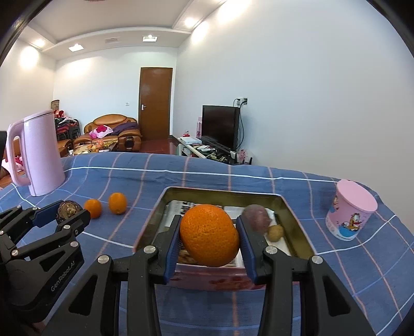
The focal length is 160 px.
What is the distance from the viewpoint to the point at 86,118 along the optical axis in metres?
2.97

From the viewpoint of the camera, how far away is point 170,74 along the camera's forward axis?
3.59 m

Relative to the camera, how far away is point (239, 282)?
133 millimetres

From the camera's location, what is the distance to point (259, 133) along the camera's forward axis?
138.8cm

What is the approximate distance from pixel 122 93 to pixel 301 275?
14.712 ft

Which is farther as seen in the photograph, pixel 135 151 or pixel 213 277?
pixel 135 151

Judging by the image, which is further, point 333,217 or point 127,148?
point 127,148

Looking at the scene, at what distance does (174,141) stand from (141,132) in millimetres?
970

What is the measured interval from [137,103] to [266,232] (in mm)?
4341

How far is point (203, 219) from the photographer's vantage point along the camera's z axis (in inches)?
3.76

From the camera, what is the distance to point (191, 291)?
0.466 feet

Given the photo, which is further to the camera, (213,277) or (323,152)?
(323,152)

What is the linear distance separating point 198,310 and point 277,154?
129.1 cm

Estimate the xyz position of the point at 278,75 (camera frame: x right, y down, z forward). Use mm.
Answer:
(589, -868, 1037)

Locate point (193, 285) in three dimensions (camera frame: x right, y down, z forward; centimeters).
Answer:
(-1.6, 11.3, 14.0)

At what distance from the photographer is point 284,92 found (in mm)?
1037

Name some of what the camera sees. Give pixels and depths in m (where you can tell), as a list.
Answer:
- purplish fruit (257, 217): 0.207 m
- dark television (219, 127): 1.714 m
- wooden door (155, 103): 3.745 m
- pink cartoon cup (349, 211)
- brown sofa (111, 121): 3.057 m
- pink tin box (295, 225): 0.195 m

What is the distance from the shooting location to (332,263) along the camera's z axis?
16.1 centimetres
